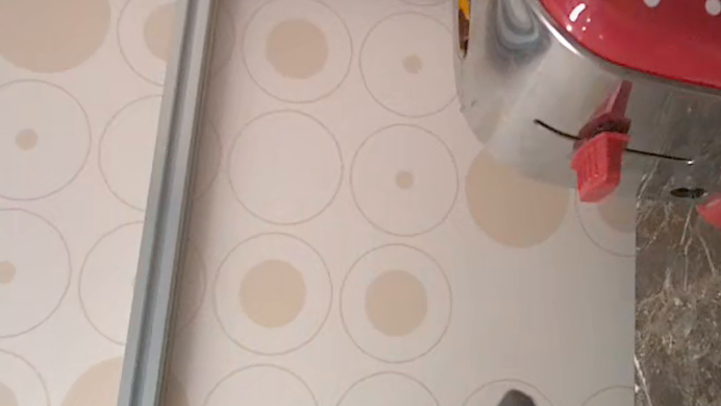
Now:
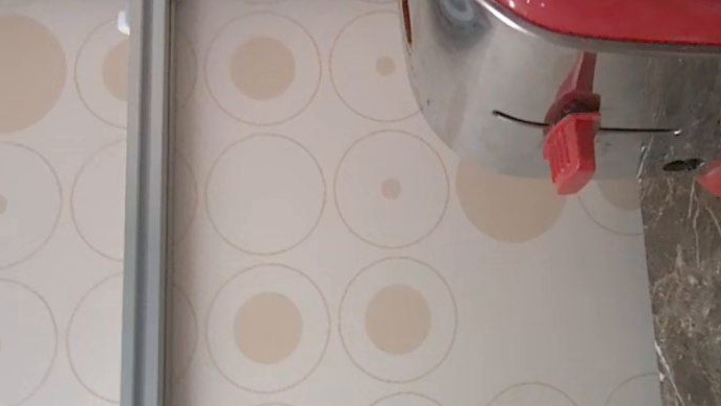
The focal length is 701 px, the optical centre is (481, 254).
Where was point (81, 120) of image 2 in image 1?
[118, 71]
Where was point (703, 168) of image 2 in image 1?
[705, 198]
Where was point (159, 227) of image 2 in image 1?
[183, 183]
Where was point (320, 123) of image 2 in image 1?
[344, 109]
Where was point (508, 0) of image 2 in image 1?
[568, 26]
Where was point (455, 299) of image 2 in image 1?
[452, 291]
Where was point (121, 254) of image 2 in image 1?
[141, 203]
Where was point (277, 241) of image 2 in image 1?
[291, 213]
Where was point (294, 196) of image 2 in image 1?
[312, 173]
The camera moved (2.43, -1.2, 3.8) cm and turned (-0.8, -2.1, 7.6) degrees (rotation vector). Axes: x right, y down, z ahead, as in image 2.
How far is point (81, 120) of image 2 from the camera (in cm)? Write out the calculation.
Match in image 1: (118, 71)
Lens distortion: small, but non-square pixels can throw off triangulation
Estimated depth: about 61.7 cm
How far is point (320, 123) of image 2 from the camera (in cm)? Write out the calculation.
Match in image 1: (344, 109)
Lens distortion: small, but non-square pixels can throw off triangulation
Estimated depth: about 64.3 cm
